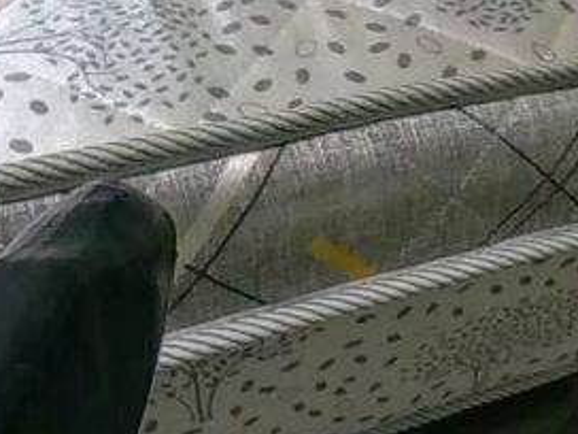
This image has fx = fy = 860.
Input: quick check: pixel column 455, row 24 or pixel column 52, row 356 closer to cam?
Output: Pixel column 52, row 356
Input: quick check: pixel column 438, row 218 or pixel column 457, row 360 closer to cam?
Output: Pixel column 438, row 218
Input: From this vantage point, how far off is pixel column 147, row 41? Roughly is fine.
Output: 34 cm
